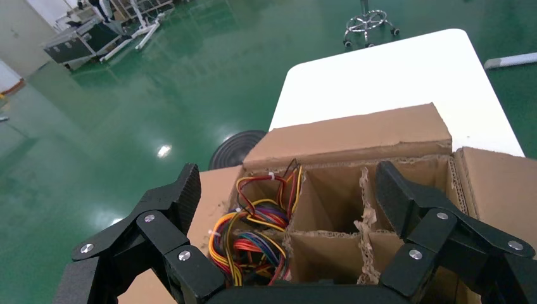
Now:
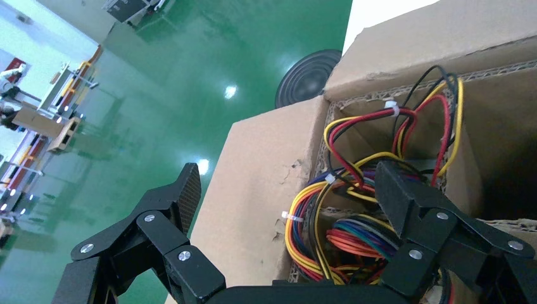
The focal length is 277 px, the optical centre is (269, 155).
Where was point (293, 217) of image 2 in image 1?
[215, 233]
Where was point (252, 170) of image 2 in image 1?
hidden
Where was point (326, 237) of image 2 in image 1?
[232, 246]
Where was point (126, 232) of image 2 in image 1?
on the gripper
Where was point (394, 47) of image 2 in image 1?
[283, 145]
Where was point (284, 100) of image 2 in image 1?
[217, 165]
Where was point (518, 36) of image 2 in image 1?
[328, 151]
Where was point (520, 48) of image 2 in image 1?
[329, 156]
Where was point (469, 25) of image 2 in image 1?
[316, 141]
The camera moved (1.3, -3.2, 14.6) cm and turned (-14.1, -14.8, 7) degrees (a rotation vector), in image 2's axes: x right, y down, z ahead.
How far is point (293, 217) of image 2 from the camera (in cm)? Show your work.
Match in image 1: (215, 233)
Lens distortion: small
Corrected for the turn = (215, 233) rotated by (14.1, 14.8, -7) degrees = (293, 164)
Parallax in y = 164 − 217 = -53 px
Pixels from centre = 164 − 155 = 9 px
Depth = (focal length × move down − pixels from centre × move ahead) / parallax = (277 × (-3.2) − 9 × 14.6) / (-53) = (-886.4 − 131.4) / (-53) = -1017.8 / (-53) = 19.2 cm
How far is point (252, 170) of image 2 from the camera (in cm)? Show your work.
Match in image 1: hidden, so can't triangulate
Depth ≈ 25.2 cm
